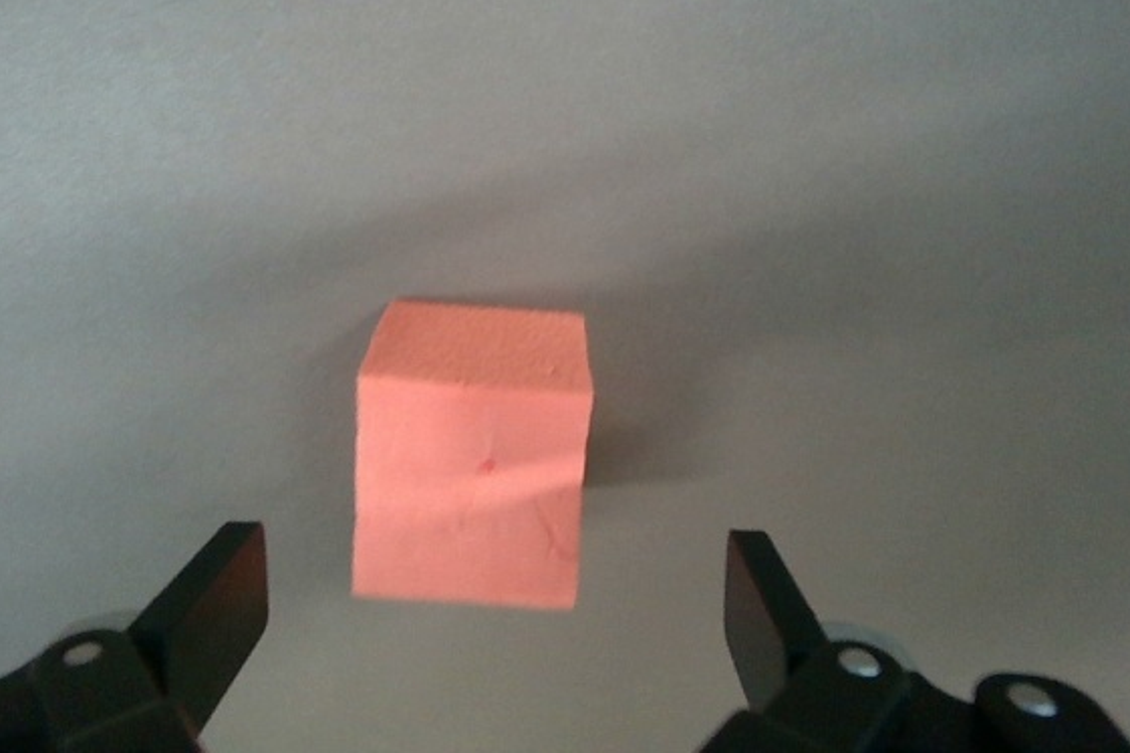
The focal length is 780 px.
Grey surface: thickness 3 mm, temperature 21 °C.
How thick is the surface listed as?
The surface is listed as 3 mm thick.
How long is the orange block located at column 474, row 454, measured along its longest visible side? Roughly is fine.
82 mm
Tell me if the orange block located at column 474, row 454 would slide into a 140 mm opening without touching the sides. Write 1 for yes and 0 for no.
1
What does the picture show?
An orange-pink block sits on a plain grey surface, with a black gripper finger at each lower side of the view.
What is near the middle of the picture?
An orange-pink block
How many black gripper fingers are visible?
Two
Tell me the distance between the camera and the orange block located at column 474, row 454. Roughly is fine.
190 mm
